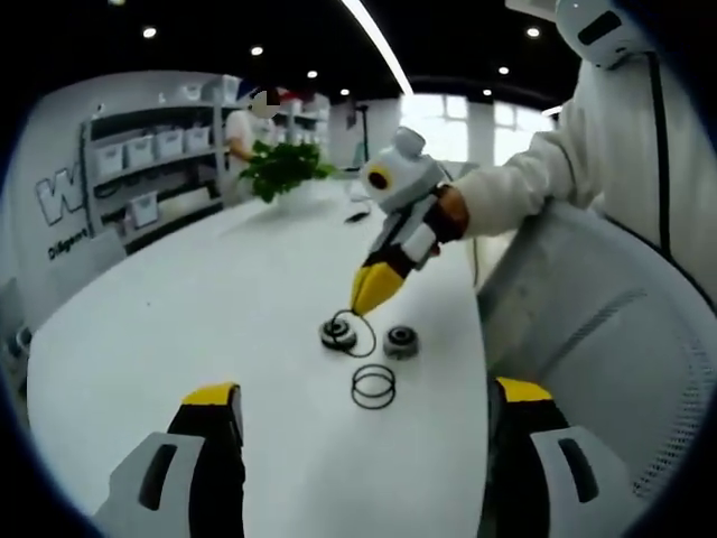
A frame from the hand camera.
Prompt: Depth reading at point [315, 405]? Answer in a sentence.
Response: In this image, the depth of point [315, 405] is roughly 201 millimetres.

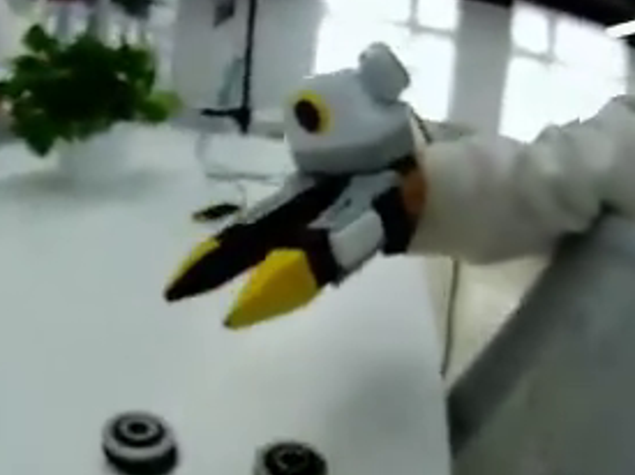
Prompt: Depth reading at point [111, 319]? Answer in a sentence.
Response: In this image, the depth of point [111, 319] is roughly 395 millimetres.

